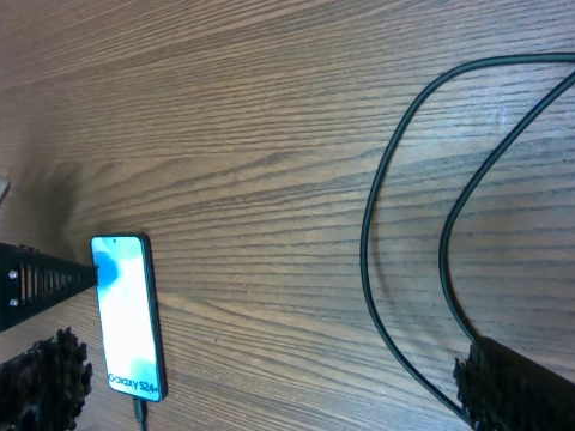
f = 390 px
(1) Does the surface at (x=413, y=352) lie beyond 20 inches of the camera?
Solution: No.
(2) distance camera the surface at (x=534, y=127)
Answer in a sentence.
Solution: The distance from the camera to the surface at (x=534, y=127) comes out to 8.2 inches.
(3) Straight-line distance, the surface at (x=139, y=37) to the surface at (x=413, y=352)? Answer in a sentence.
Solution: The straight-line distance between the surface at (x=139, y=37) and the surface at (x=413, y=352) is 12.9 inches.
